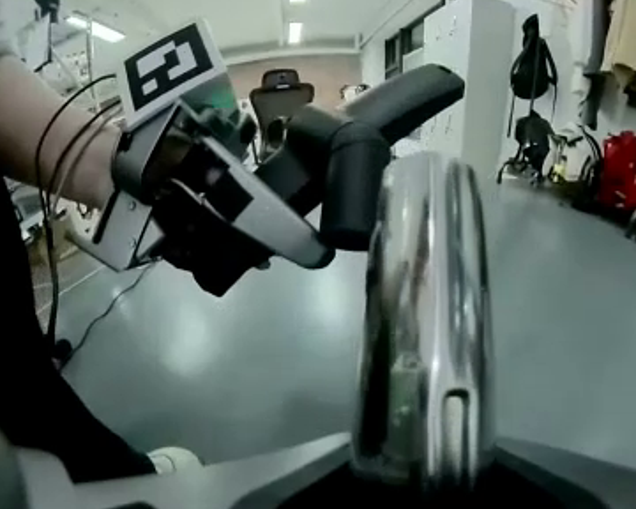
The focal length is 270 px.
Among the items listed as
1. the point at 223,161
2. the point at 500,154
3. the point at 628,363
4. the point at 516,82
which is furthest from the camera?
the point at 500,154

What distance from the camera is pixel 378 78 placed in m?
5.683

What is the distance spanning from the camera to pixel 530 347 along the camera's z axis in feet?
1.272

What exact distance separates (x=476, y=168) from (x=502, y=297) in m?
2.115

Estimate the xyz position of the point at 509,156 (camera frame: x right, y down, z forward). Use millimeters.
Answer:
(1669, -1000, 2004)

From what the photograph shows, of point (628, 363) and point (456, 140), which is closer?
point (628, 363)

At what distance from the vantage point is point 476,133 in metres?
2.036

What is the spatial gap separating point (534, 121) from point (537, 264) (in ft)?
4.503

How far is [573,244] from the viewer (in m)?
0.727

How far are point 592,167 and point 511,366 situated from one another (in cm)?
137.8

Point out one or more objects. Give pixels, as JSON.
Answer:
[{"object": "chrome wand", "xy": [419, 297]}]

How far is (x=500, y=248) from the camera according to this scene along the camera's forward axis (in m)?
0.781

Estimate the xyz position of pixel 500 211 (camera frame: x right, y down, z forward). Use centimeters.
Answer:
(89.4, -25.6, 113.7)

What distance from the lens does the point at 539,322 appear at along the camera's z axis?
1.436 ft

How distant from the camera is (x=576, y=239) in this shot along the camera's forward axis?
757mm

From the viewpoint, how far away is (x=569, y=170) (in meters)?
1.082

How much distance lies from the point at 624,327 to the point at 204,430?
92.6cm

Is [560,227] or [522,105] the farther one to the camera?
[522,105]
